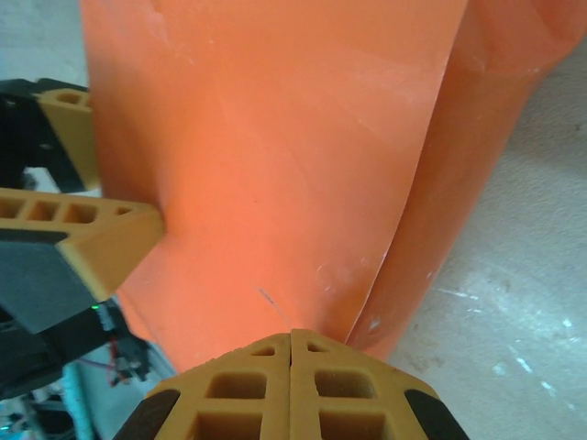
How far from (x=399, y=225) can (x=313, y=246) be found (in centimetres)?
2.5

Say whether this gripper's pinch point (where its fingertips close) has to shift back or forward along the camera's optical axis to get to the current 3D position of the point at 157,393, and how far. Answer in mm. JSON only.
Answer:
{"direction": "back", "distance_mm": 31}

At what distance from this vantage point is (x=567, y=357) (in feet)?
0.401

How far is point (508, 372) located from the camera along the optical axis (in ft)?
0.451

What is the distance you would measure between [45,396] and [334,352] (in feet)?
2.698

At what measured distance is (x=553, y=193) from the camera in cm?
11.2

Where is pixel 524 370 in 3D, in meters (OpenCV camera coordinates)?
(0.087, 0.057, 0.133)

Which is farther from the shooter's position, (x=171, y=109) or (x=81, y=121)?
(x=81, y=121)

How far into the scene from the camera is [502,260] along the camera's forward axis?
0.128 metres

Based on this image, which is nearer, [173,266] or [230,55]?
[230,55]

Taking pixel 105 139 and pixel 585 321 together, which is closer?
pixel 585 321

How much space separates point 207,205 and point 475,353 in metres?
0.120

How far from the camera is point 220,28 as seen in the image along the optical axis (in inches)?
3.80

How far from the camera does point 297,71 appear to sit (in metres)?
0.085

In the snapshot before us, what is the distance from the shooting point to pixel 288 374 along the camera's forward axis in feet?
0.228

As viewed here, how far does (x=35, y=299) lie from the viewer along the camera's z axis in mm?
132

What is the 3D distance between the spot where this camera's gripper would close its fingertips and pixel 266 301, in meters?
0.029

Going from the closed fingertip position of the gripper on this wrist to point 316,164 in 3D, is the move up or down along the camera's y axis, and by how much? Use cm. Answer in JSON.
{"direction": "up", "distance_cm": 4.7}

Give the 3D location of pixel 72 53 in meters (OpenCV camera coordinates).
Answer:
(-0.200, -0.150, 0.327)

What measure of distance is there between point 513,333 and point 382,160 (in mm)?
99

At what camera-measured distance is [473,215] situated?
130mm

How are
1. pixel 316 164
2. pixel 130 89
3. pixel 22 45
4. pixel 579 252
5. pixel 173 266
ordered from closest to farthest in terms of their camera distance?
pixel 316 164 < pixel 579 252 < pixel 130 89 < pixel 173 266 < pixel 22 45

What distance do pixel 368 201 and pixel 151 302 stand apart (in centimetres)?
13.8

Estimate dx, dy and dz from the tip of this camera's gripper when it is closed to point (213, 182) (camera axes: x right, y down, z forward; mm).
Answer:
(-27, -46, 26)

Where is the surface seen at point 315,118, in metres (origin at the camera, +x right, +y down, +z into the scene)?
(0.006, -0.023, 0.086)

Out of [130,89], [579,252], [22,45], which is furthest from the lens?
[22,45]

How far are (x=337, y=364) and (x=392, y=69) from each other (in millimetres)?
60
